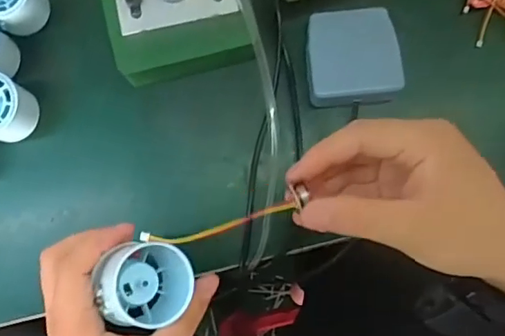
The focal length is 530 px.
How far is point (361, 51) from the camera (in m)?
0.46
